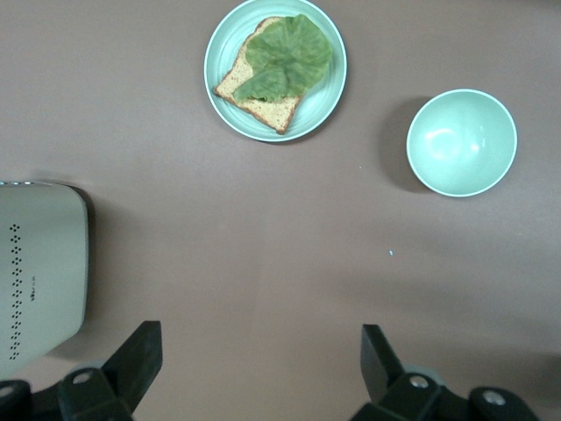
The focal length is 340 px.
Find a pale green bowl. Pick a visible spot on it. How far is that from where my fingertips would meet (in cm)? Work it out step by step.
Where the fingertips would meet: pixel (261, 342), depth ~ 16.4 cm
Pale green bowl: pixel (462, 132), depth ~ 46.5 cm
Forward = object depth - fingertip depth = 46.5 - 16.4 = 30.1 cm
Right of the fingertips ~ 25.7 cm
Down from the fingertips ~ -17.6 cm
Total distance = sqrt(forward**2 + right**2 + down**2) = sqrt(30.1**2 + 25.7**2 + (-17.6)**2) = 43.3 cm
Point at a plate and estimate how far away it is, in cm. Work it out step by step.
Pixel: (240, 22)
Edges: (204, 71), (346, 71)
Size in pixels = 346 - 204 = 142 px
Physical size ~ 19.9 cm
Distance from the camera = focal length * physical size / size in pixels = 340 * 19.9 / 142 = 47.6 cm
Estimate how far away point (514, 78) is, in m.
0.466
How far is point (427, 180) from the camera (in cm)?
45.5
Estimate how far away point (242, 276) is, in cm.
52.7
